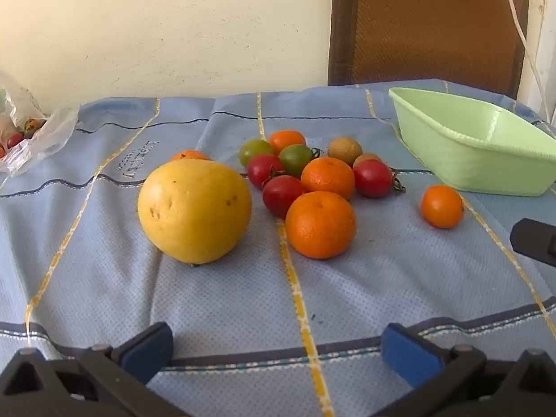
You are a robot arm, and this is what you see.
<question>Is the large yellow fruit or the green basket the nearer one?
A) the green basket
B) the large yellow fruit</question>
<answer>B</answer>
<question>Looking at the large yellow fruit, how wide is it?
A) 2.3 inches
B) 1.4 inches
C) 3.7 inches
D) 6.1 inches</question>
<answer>A</answer>
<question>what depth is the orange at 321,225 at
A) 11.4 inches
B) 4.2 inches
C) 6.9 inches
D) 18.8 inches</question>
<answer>C</answer>
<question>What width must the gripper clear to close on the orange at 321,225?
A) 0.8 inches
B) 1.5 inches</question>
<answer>B</answer>
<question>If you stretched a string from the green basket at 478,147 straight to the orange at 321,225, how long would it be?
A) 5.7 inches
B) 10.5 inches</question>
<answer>A</answer>
